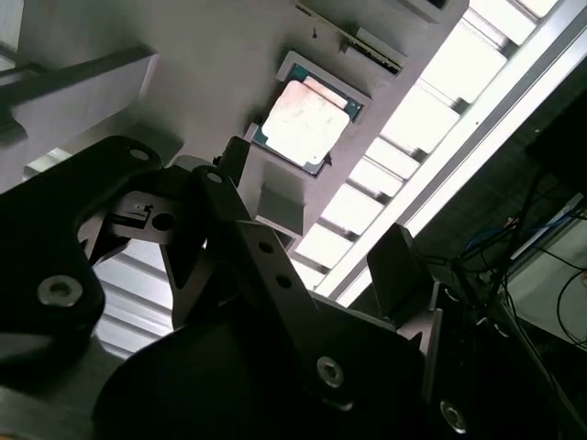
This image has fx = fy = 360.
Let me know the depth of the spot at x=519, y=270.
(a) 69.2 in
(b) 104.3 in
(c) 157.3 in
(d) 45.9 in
(d)
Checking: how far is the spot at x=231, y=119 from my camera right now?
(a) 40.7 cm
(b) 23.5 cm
(b)
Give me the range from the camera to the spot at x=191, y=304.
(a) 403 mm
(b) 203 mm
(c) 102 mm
(c)
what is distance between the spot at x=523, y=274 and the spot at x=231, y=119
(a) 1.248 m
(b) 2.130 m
(a)
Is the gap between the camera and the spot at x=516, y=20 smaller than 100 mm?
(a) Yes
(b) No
(b)
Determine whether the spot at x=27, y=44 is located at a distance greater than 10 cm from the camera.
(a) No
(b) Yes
(b)
